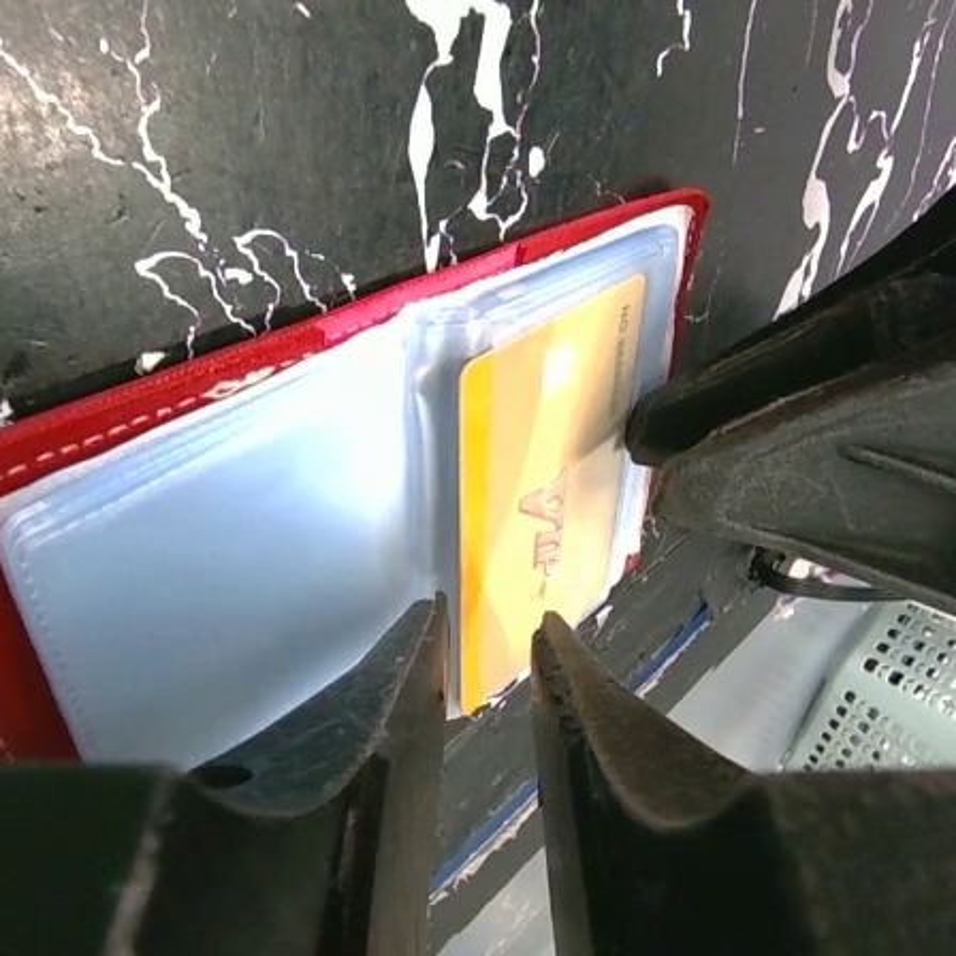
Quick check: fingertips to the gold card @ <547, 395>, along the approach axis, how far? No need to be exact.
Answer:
3 cm more.
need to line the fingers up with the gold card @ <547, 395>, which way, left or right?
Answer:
Should be right.
